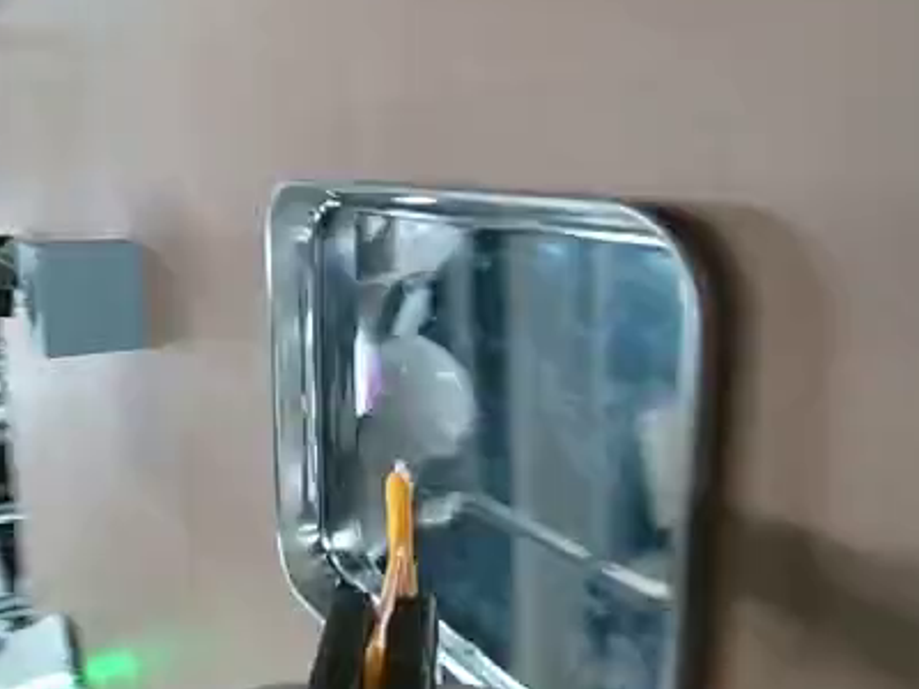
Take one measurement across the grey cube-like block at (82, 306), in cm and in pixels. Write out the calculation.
Actual size ≈ 8.9 cm
Edges: (80, 241), (85, 351)
Size in pixels = √((85 - 80)² + (351 - 241)²) = 110 px
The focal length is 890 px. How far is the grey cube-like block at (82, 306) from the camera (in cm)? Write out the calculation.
Depth = focal length · actual size / size in pixels = 890 · 8.9 / 110 = 72.0 cm
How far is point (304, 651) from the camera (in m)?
0.505
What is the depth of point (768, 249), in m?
0.214
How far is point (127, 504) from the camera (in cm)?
88.3
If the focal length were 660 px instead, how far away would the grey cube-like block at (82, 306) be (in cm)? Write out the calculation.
Depth = focal length · actual size / size in pixels = 660 · 8.9 / 110 = 53.4 cm
